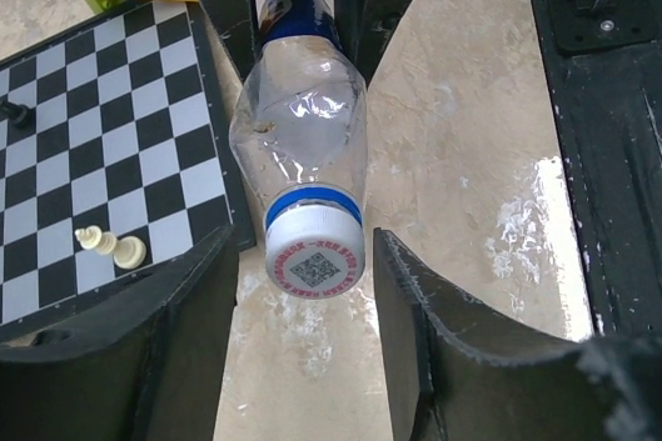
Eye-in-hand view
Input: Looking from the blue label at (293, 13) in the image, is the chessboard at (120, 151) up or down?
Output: down
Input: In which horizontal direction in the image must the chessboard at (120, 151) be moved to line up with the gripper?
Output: right
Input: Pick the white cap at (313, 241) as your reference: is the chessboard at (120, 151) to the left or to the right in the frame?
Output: left
